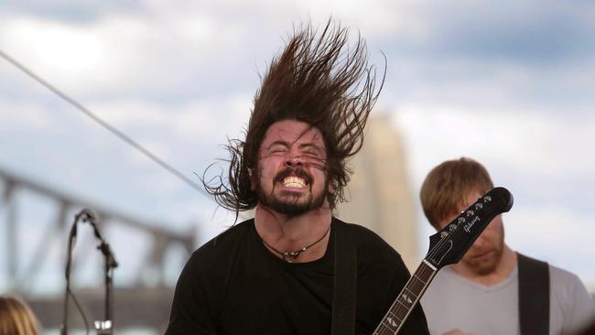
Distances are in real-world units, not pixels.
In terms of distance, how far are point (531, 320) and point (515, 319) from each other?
10 centimetres

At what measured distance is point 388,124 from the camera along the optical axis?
2434 centimetres

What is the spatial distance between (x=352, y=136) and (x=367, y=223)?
15.7 m

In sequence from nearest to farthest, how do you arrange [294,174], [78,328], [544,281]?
[294,174] → [544,281] → [78,328]

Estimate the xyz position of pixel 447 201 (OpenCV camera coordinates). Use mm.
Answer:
(557, 128, 7451)

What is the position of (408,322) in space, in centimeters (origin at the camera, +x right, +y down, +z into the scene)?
(34, 48, 613)

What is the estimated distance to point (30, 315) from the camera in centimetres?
669

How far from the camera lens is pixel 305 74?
648cm

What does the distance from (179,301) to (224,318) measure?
18 cm

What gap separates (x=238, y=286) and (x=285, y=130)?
505 millimetres

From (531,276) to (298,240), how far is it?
1324 millimetres

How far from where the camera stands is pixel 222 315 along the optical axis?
613 centimetres

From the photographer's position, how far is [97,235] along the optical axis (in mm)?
8780

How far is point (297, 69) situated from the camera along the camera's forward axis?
21.3 ft

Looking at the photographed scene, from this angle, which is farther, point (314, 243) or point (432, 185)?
point (432, 185)

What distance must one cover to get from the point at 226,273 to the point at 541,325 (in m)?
1.38

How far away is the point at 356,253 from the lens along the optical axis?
623 cm

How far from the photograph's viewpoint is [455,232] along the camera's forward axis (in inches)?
248

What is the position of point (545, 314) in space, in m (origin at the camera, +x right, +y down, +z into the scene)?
(0.87, 0.52, 7.05)

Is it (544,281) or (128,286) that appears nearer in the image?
(544,281)

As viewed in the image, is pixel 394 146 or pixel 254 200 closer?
pixel 254 200

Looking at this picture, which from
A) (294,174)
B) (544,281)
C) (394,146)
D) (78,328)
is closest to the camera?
(294,174)

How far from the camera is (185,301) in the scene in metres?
6.18
